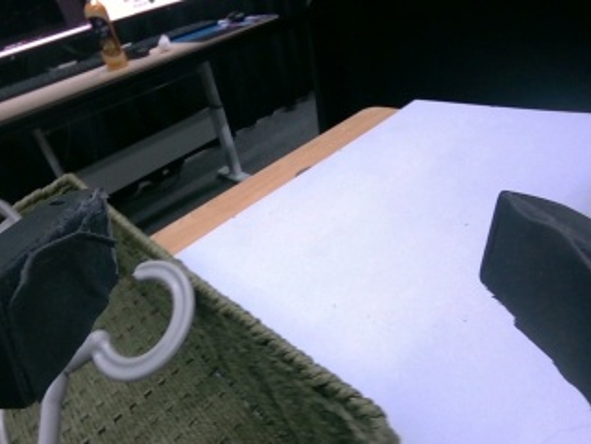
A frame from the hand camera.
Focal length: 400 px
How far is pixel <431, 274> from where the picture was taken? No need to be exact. Looks like 35 cm.
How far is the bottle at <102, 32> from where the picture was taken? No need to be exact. Looks like 114 cm.
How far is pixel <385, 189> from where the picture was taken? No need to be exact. Looks like 48 cm.
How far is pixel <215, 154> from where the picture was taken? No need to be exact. Looks like 241 cm.
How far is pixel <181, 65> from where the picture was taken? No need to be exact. Looks like 115 cm.
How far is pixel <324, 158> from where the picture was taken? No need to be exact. Looks like 62 cm.
